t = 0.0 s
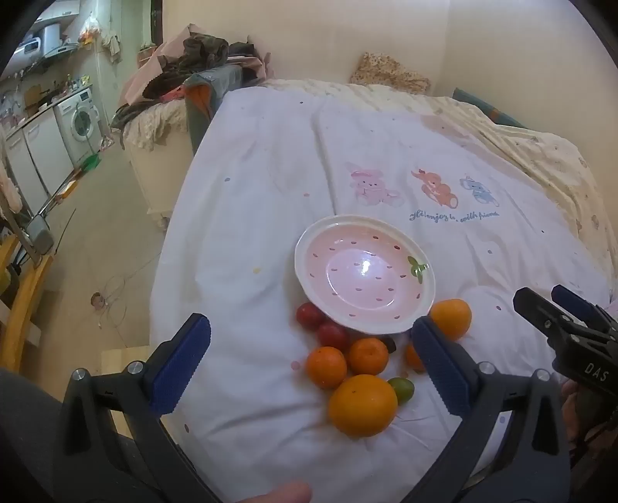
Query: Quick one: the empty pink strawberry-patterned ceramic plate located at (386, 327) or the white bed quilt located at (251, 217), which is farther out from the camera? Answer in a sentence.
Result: It would be the white bed quilt.
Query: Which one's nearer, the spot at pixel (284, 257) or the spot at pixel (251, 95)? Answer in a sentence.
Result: That would be the spot at pixel (284, 257).
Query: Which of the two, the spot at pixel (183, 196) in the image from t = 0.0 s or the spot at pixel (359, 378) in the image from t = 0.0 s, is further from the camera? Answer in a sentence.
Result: The spot at pixel (183, 196) in the image from t = 0.0 s is deeper.
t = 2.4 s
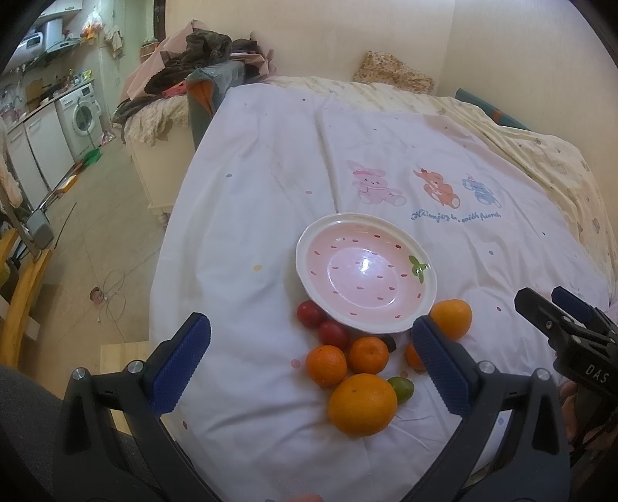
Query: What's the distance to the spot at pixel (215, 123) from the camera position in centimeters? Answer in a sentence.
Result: That's 43.1 cm.
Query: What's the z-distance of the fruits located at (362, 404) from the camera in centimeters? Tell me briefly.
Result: Approximately 15.9 cm.
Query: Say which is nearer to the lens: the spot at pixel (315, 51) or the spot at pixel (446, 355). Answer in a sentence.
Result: The closer one is the spot at pixel (446, 355).
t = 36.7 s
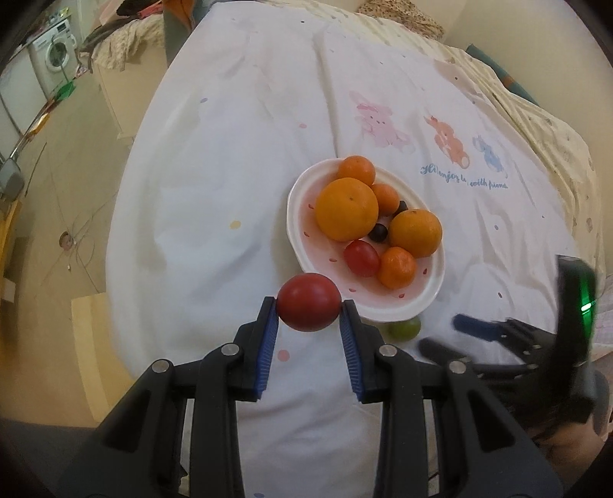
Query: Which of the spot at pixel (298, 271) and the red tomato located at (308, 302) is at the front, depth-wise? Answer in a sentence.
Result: The closer one is the red tomato located at (308, 302).
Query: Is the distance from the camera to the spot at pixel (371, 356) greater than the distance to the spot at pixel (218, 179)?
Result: no
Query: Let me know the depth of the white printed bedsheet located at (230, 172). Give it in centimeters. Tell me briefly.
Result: About 22.9 cm.
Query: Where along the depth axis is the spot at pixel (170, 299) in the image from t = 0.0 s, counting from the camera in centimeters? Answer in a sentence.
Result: The depth is 27.4 cm.
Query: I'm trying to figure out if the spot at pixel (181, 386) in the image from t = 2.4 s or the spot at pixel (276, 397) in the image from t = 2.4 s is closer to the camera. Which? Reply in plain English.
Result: The spot at pixel (181, 386) in the image from t = 2.4 s, by the look of it.
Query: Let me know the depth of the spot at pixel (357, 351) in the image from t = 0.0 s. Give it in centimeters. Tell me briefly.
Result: About 22.3 cm from the camera.
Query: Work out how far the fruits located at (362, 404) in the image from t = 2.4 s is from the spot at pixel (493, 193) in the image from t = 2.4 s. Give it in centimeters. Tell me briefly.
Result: About 64.0 cm apart.
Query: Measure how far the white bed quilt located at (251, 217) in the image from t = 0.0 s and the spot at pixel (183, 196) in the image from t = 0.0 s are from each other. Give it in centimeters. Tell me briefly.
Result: Estimated: 14.4 cm.
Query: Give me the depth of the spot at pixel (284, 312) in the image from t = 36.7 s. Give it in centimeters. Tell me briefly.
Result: Close to 10.9 cm.
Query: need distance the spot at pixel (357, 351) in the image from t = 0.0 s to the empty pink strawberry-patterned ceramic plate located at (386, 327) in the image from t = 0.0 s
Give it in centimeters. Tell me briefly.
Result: 5.1 cm
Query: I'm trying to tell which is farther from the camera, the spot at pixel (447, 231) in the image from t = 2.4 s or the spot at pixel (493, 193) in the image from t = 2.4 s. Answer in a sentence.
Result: My answer is the spot at pixel (493, 193) in the image from t = 2.4 s.
